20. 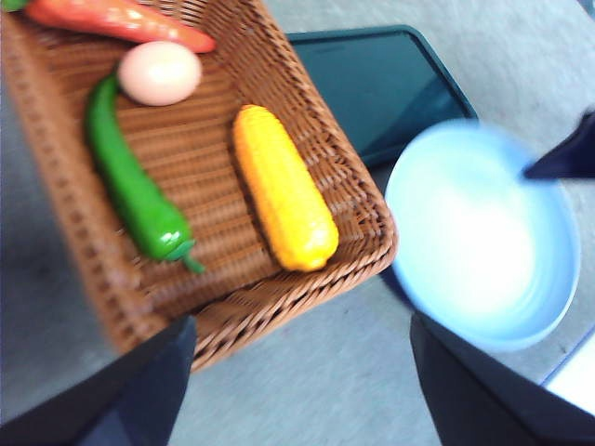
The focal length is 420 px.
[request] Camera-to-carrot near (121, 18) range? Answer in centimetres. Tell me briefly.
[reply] Estimated at 30.3 centimeters.
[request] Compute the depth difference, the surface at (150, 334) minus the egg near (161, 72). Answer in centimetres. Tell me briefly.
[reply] Close to -9.6 centimeters.
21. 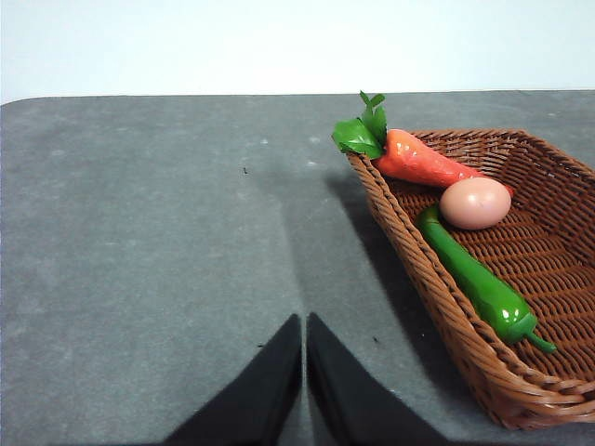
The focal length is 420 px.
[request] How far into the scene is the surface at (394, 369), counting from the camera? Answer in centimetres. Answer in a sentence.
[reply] It's roughly 25.7 centimeters from the lens.
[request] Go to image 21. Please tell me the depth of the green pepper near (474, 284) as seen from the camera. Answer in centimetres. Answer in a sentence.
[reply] It's about 26.1 centimeters away.
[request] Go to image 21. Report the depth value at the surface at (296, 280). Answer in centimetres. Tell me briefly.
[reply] Depth: 32.4 centimeters.
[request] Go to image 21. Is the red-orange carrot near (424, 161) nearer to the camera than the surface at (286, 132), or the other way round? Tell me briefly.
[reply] Going with the red-orange carrot near (424, 161).
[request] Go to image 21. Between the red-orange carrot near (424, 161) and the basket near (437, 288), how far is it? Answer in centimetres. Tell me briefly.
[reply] Straight line: 18.0 centimeters.
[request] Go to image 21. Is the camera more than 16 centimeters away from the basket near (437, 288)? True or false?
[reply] true
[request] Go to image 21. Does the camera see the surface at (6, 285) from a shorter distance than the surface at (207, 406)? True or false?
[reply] false
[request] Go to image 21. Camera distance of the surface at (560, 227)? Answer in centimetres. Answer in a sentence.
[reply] The camera is 36.4 centimeters from the surface at (560, 227).
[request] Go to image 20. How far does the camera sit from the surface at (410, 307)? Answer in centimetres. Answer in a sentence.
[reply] It's roughly 35.6 centimeters from the lens.
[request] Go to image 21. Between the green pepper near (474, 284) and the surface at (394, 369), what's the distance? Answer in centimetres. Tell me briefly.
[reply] roughly 7.1 centimeters
